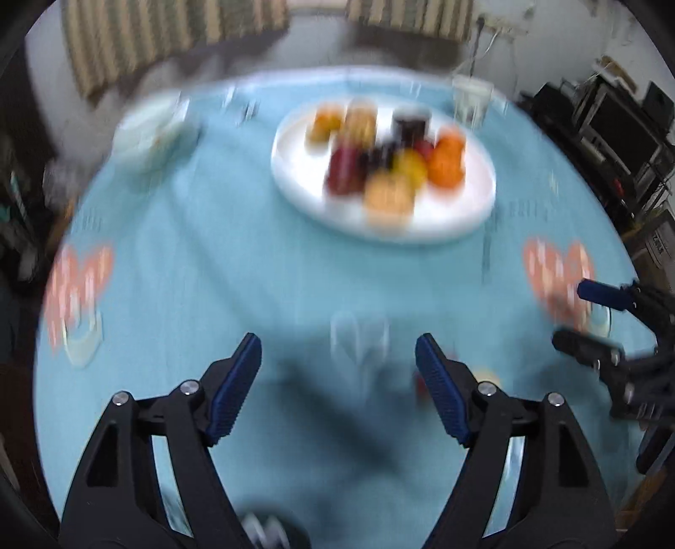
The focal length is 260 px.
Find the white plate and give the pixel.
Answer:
(464, 211)

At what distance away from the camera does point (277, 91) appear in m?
0.388

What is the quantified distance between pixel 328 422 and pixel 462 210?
0.759 ft

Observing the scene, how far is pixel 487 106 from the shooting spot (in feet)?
1.014

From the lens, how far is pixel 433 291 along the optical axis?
20.5 cm

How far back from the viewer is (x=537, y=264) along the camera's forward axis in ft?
0.726

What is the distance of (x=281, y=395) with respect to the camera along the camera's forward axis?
161mm

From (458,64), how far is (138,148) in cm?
116.3

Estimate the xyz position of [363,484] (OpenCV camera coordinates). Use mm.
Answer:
(18, 148, 131)

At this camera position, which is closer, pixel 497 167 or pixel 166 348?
pixel 166 348

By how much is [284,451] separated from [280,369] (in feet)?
0.198

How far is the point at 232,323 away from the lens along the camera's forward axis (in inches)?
7.29

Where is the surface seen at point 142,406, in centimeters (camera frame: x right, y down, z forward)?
(-6.9, 4.9, 6.2)

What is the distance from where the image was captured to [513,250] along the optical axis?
0.753ft

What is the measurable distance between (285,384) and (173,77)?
3.645 feet

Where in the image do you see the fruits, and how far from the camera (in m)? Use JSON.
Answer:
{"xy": [380, 169], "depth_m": 0.221}

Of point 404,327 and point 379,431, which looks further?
point 404,327

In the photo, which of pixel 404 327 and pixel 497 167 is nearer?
pixel 404 327

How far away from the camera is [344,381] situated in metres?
0.169

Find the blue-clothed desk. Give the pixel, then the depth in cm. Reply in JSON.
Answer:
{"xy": [211, 262], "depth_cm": 21.0}
